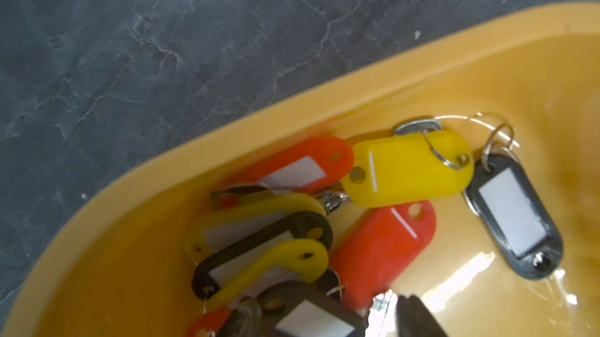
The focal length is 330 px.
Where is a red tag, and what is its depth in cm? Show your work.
Pixel: (394, 234)
Edges: (344, 287), (428, 201)
Apparent size = sqrt((428 - 344)**2 + (287 - 201)**2) = 120 px
True size ~ 4.1 cm
Distance from the camera = focal length * true size / apparent size = 330 * 4.1 / 120 = 11.3 cm
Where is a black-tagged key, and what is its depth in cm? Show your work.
Pixel: (502, 196)
Edges: (480, 163), (553, 270)
Apparent size = sqrt((553 - 480)**2 + (270 - 163)**2) = 130 px
True size ~ 4.7 cm
Distance from the camera = focal length * true size / apparent size = 330 * 4.7 / 130 = 11.9 cm
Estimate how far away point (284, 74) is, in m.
0.124
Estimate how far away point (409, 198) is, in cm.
11.7
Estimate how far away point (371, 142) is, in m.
0.115
